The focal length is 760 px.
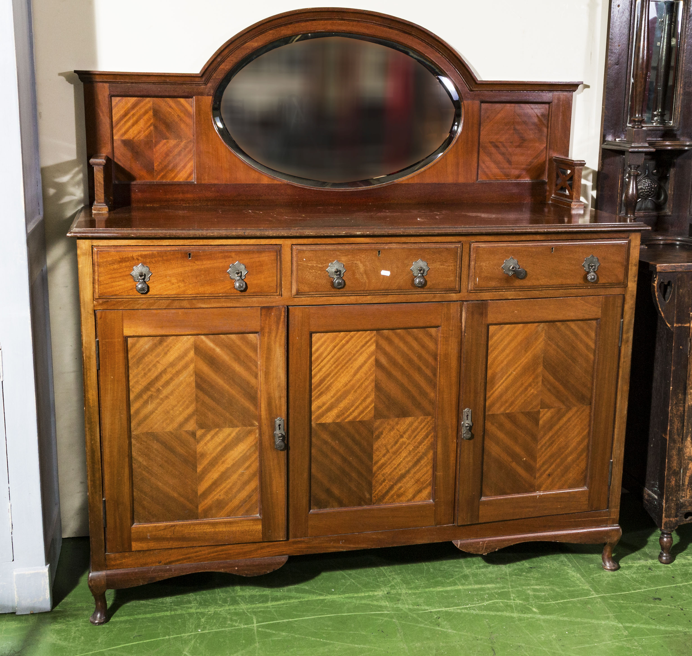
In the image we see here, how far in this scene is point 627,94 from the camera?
308 cm

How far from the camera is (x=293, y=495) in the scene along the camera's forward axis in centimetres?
256

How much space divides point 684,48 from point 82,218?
2.40 m

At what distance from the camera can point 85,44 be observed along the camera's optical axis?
8.87 ft

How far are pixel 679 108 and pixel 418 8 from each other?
114 cm

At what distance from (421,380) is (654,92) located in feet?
5.21

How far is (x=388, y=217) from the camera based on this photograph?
266 centimetres

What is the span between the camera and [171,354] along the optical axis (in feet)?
7.86

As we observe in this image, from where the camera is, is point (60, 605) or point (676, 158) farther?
point (676, 158)

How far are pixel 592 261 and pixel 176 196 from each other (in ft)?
4.96

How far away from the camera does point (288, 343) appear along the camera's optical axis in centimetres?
245

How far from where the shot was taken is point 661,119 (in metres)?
3.10

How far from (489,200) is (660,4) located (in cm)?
102

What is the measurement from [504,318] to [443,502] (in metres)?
0.68

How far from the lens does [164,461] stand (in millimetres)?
2471

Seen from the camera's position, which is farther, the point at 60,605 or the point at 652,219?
the point at 652,219

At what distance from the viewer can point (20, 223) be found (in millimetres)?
2387

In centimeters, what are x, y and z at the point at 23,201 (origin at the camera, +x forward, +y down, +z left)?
(237, -40, 101)

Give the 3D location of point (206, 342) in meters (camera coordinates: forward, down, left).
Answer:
(2.40, 0.04, 0.44)

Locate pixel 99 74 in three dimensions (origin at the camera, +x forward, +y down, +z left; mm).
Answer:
(2693, -899, 873)

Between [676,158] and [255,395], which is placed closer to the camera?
[255,395]
